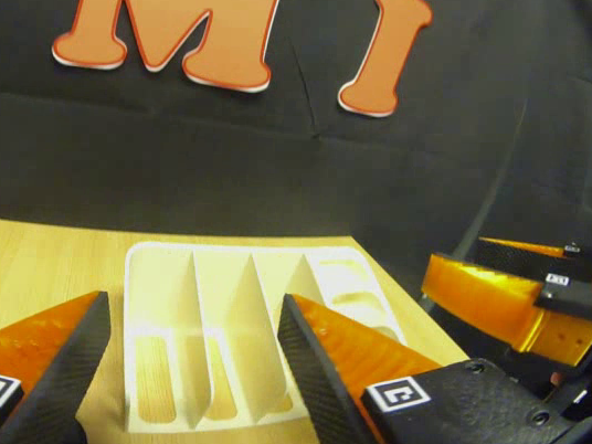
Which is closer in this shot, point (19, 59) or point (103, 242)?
point (19, 59)

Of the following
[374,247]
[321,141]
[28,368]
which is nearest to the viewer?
[28,368]

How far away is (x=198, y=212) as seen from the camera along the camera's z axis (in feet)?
2.095

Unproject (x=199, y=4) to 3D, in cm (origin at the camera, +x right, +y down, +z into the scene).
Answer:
(-11.1, -32.7, 37.6)

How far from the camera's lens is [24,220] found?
524 millimetres

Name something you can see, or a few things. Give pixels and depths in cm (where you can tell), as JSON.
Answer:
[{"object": "white rack", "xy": [240, 337]}, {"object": "table", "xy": [8, 260], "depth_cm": 44.4}]

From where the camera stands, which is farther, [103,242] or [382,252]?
[382,252]

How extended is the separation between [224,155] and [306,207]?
0.218 meters

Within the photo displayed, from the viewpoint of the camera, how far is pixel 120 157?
1.694ft

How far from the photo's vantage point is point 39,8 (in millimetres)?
286

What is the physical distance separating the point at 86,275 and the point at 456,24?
2.762 ft

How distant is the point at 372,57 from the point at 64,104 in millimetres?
512

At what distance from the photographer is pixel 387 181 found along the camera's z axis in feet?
2.392

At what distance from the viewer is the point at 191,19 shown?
0.385 m

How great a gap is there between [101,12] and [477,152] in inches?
30.33

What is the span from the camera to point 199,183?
0.602 m

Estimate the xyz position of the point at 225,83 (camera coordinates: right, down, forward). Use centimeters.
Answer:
(-9.5, -22.7, 46.7)

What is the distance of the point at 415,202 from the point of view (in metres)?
0.777
